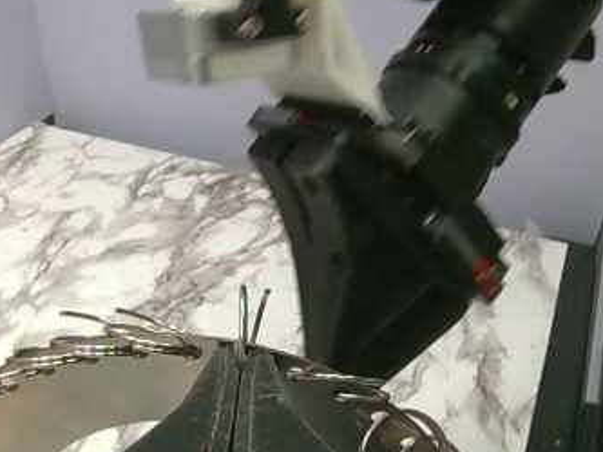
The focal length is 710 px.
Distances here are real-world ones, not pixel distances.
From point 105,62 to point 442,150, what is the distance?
0.79 metres

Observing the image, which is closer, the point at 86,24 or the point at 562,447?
the point at 562,447

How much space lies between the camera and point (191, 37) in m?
0.21

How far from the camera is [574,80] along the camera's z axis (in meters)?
0.74

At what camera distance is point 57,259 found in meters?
0.71

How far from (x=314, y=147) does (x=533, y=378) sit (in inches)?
16.70

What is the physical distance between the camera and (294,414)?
10.5 cm

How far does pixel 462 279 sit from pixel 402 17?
1.803 ft

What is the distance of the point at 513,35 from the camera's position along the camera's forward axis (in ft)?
0.88

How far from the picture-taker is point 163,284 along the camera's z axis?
0.68m

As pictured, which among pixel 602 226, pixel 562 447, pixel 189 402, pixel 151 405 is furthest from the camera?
pixel 602 226

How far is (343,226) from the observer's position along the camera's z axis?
0.25 metres

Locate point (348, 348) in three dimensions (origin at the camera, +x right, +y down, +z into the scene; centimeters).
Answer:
(1.8, 4.8, 27.7)

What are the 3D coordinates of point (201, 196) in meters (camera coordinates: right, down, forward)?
(-0.116, -0.034, 0.823)

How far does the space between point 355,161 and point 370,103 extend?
0.02 m

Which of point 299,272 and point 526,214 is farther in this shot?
point 526,214

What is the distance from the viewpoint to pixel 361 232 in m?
0.25

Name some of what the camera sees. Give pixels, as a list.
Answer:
- keyring [26,389]
